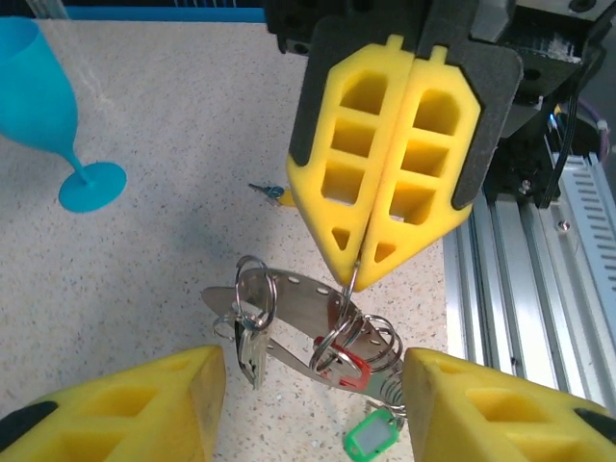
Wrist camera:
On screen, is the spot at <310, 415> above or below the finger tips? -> below
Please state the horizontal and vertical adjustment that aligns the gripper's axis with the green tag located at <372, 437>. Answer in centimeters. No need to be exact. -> right by 4 / down by 18
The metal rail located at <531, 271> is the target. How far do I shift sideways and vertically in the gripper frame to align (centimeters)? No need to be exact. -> right by 20 / down by 11
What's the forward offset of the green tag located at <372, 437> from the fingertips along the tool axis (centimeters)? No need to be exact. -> 10
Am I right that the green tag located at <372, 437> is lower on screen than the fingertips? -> yes
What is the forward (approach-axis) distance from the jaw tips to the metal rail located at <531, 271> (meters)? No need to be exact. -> 0.22
